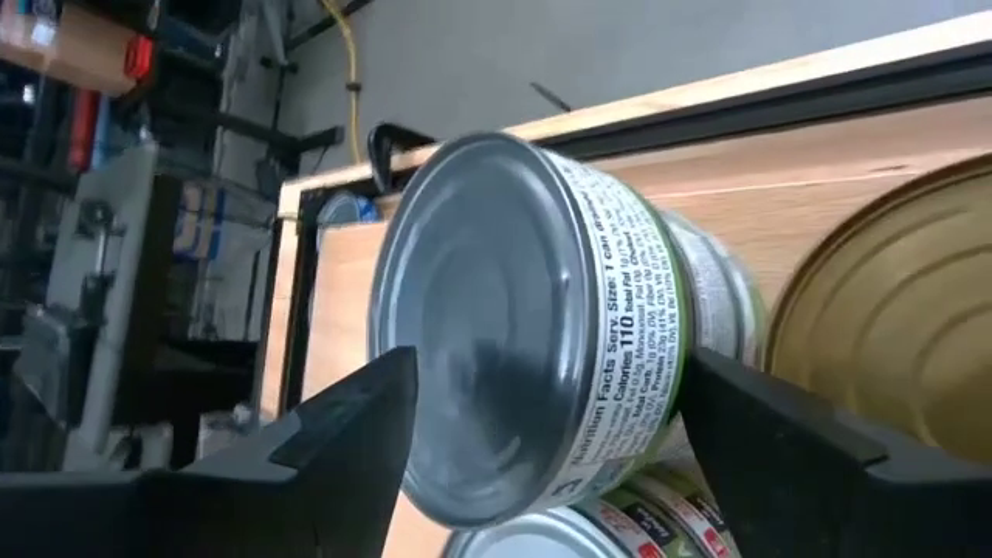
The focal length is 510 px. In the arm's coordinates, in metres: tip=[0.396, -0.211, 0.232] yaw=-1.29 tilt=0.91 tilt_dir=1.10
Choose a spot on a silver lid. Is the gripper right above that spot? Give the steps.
Silver lid: pixel (484, 285)
Where the gripper would land: (554, 366)
Error right in the image ~ -0.008 m
Error up in the image ~ 0.017 m
Image right, in the arm's axes = (cos(yaw), sin(yaw)) = (cos(-1.29), sin(-1.29)) = (0.277, -0.961)
Image up, in the arm's axes = (-sin(yaw), cos(yaw)) = (0.961, 0.277)
Move = error right * image right + error up * image up = -0.008 * (0.277, -0.961) + 0.017 * (0.961, 0.277) = (0.014, 0.012) m
Goal = tip + move = (0.396, -0.211) + (0.014, 0.012) = (0.410, -0.199) m
Length of the move = sqrt(0.014**2 + 0.012**2) = 0.018 m
Lined up (within 0.02 m)? 0.018 < 0.02, so yes
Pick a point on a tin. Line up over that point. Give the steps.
Tin: pixel (879, 330)
Where the gripper would land: (554, 366)
Error right in the image ~ 0.055 m
Error up in the image ~ 0.006 m
Image right, in the arm's axes = (cos(yaw), sin(yaw)) = (cos(-1.29), sin(-1.29)) = (0.277, -0.961)
Image up, in the arm's axes = (-sin(yaw), cos(yaw)) = (0.961, 0.277)
Move = error right * image right + error up * image up = 0.055 * (0.277, -0.961) + 0.006 * (0.961, 0.277) = (0.021, -0.051) m
Goal = tip + move = (0.396, -0.211) + (0.021, -0.051) = (0.417, -0.262) m
Length of the move = sqrt(0.021**2 + (-0.051)**2) = 0.055 m
Lined up before moving (within 0.02 m)? 0.055 >= 0.02, so no
